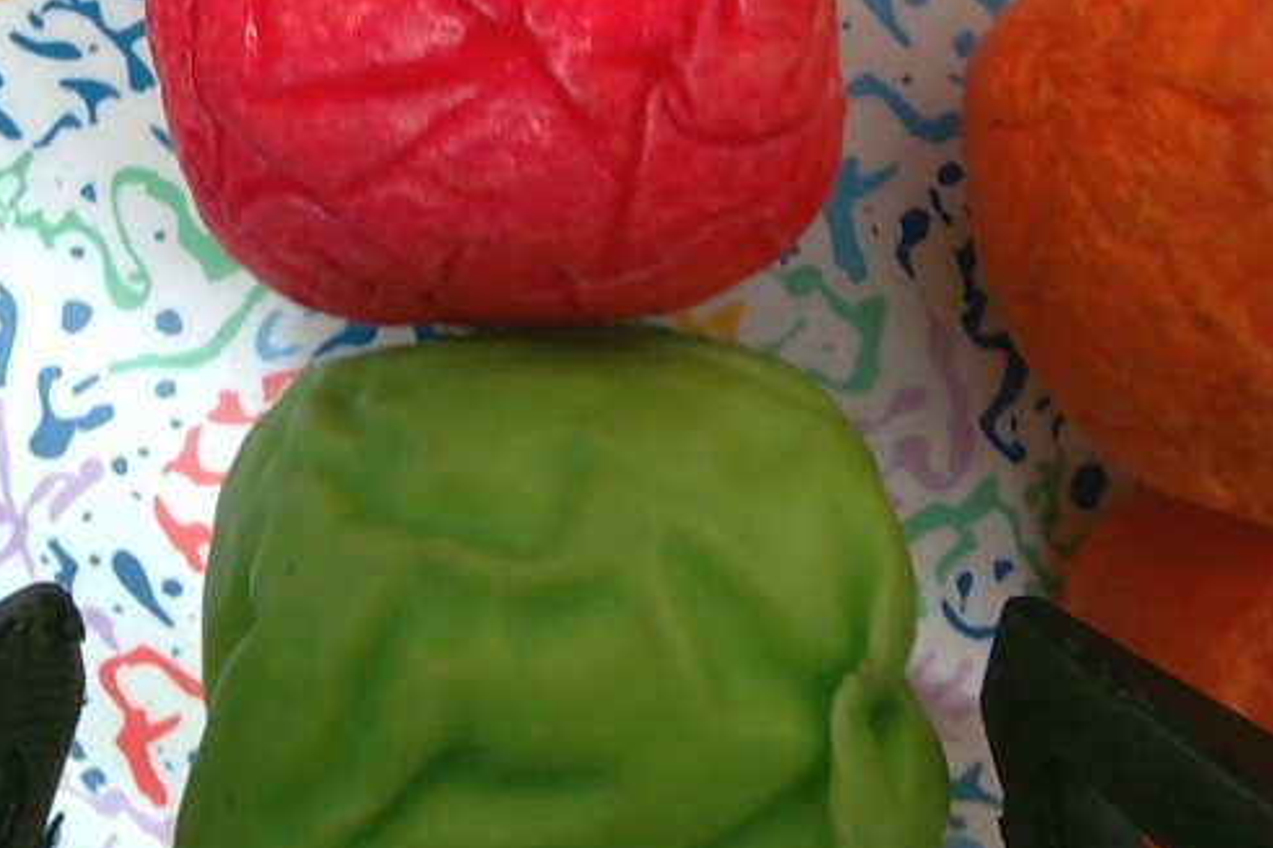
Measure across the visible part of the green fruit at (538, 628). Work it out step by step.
Actual size ~ 6.0 cm
Endpoints: (206, 628), (913, 628)
Size in pixels = 913 - 206 = 707 px
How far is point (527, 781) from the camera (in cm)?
6.9
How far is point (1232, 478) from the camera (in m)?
0.09
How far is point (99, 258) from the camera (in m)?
0.13
